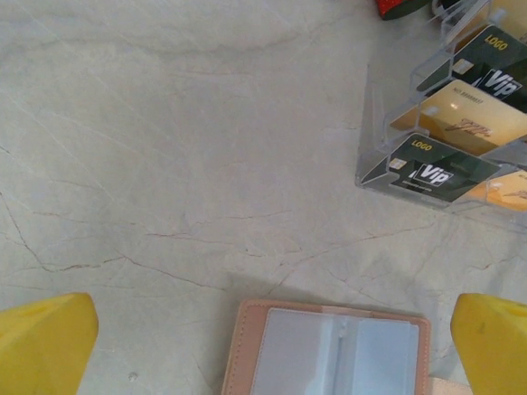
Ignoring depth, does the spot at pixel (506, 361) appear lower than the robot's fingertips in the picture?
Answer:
yes
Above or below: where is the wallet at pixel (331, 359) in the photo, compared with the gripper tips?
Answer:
below
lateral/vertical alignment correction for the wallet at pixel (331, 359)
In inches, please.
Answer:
1.5 inches right, 5.2 inches down
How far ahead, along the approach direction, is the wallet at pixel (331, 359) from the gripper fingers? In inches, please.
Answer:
3.4 inches
